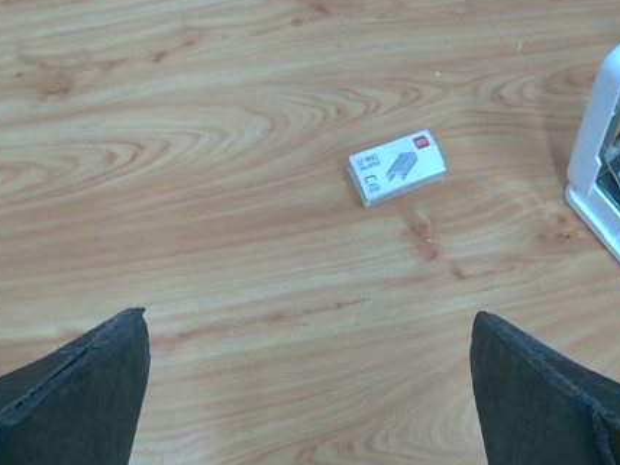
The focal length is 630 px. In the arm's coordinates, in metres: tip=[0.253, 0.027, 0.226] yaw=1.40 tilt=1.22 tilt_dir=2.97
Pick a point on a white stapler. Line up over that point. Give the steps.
White stapler: at (607, 200)
Where the gripper would land: (303, 403)
Gap right in the image ≈ 0.181 m
Gap up in the image ≈ 0.117 m
Image right, in the arm's axes = (cos(yaw), sin(yaw)) = (cos(1.40), sin(1.40)) = (0.170, 0.985)
Image up, in the arm's axes = (-sin(yaw), cos(yaw)) = (-0.985, 0.170)
Move = gap right × image right + gap up × image up = 0.181 × (0.170, 0.985) + 0.117 × (-0.985, 0.170) = (-0.084, 0.198) m
Target = tip + move = (0.253, 0.027) + (-0.084, 0.198) = (0.169, 0.225) m
Length of the move = √((-0.084)² + 0.198²) = 0.215 m
Lined up before the move (within 0.02 m)? 0.215 ≥ 0.02, so no
